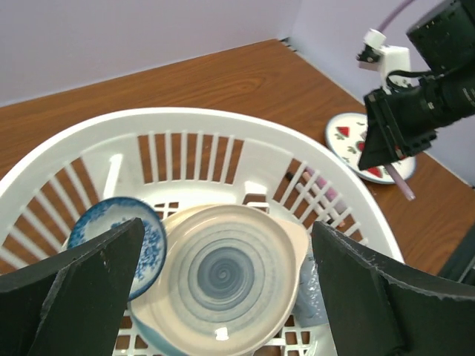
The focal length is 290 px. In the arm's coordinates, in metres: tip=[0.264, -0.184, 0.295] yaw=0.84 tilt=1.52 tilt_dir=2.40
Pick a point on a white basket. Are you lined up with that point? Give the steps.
White basket: at (61, 166)
Spot straight below the gripper: (200, 326)
Offset right in the picture ≈ -0.174 m
Offset up in the picture ≈ 0.145 m
Picture right, in the arm's axes = (cos(yaw), sin(yaw)) = (cos(0.84), sin(0.84)) = (0.667, 0.745)
Picture up, in the arm's axes = (-sin(yaw), cos(yaw)) = (-0.745, 0.667)
Move = offset right · picture right + offset up · picture up = -0.174 · (0.667, 0.745) + 0.145 · (-0.745, 0.667) = (-0.224, -0.033) m
New position = tip + move = (0.264, -0.184) + (-0.224, -0.033) = (0.040, -0.217) m
Distance to move = √((-0.224)² + (-0.033)²) = 0.226 m
Lined up (within 0.02 m)? 0.226 ≥ 0.02, so no
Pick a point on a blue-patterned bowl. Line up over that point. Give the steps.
Blue-patterned bowl: at (113, 211)
Spot straight below the gripper: (200, 326)
Offset right in the picture ≈ -0.118 m
Offset up in the picture ≈ 0.118 m
Picture right, in the arm's axes = (cos(yaw), sin(yaw)) = (cos(0.84), sin(0.84)) = (0.667, 0.745)
Picture up, in the arm's axes = (-sin(yaw), cos(yaw)) = (-0.745, 0.667)
Move = offset right · picture right + offset up · picture up = -0.118 · (0.667, 0.745) + 0.118 · (-0.745, 0.667) = (-0.167, -0.009) m
New position = tip + move = (0.264, -0.184) + (-0.167, -0.009) = (0.097, -0.193) m
Distance to move = √((-0.167)² + (-0.009)²) = 0.167 m
Lined up before moving (within 0.02 m)? 0.167 ≥ 0.02, so no
